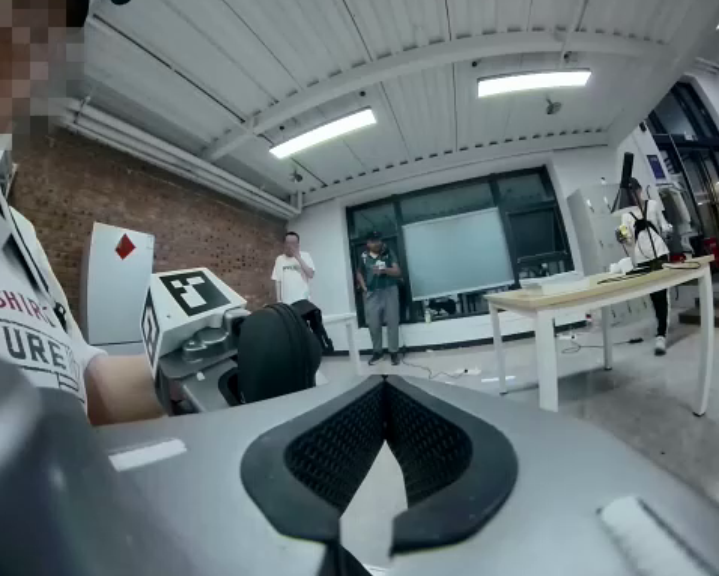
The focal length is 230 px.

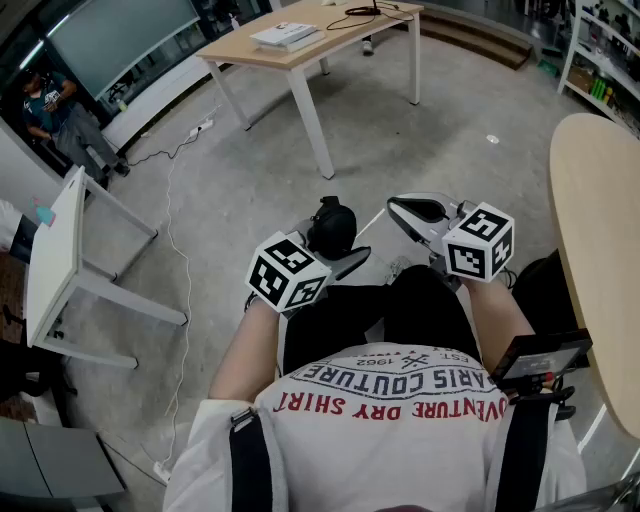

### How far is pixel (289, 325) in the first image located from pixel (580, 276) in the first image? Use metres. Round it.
1.0 m

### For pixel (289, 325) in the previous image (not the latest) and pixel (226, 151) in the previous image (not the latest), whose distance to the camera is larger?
Pixel (226, 151) in the previous image (not the latest)

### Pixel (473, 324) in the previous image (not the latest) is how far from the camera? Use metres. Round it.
3.2 m

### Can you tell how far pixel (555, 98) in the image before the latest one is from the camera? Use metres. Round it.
1.6 m

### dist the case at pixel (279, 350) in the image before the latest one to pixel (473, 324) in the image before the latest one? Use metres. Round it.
3.5 m

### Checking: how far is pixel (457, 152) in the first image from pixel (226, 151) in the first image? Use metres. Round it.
3.5 m

